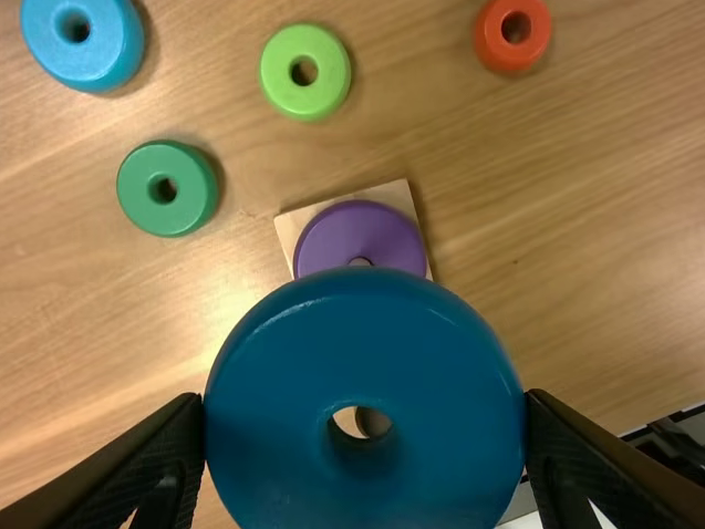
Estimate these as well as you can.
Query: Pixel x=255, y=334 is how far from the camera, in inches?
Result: 3.3 in from the camera.
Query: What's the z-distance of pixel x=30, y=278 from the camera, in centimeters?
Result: Looks like 28.3 cm.
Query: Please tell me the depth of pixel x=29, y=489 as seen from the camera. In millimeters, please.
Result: 316 mm or so.
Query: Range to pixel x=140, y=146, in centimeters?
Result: About 25.0 cm from the camera.
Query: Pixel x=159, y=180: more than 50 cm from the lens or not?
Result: No
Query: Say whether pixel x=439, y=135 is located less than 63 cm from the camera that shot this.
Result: Yes
